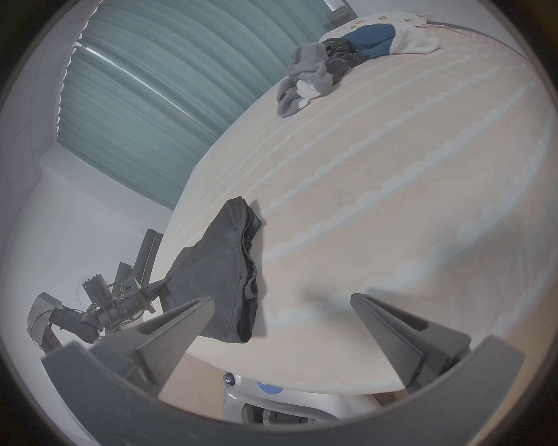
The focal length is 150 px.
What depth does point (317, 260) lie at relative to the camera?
14.0cm

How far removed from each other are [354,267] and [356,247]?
1.8 cm

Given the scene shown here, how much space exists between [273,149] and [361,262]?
291 millimetres

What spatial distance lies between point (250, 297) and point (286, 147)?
264 millimetres

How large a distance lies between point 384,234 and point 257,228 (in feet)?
0.519

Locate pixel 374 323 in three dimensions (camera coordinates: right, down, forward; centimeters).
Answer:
(4.9, 5.1, 6.0)

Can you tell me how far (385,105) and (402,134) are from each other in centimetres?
8.0

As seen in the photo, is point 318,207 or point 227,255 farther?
point 227,255

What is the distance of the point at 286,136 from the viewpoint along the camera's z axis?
0.972 feet

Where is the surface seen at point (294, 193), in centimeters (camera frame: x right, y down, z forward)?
(2.1, -4.1, 20.4)

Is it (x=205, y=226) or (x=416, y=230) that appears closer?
(x=416, y=230)

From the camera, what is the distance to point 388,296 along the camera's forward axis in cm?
8.8

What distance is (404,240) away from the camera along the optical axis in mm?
96

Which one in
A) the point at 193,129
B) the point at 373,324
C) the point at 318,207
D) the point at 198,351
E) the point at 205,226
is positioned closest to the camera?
the point at 373,324

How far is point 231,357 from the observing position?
0.493 feet

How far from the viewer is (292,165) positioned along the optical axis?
0.236 metres

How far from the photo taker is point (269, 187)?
25.0 cm

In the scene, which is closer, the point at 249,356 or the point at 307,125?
the point at 249,356

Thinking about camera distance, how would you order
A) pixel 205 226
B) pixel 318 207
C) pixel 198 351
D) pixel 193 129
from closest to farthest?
pixel 318 207 → pixel 198 351 → pixel 205 226 → pixel 193 129

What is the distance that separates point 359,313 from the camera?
78mm

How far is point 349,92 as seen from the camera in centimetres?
22.8

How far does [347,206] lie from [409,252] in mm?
72

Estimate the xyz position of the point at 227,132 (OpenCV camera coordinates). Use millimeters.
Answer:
(-386, -678, 991)
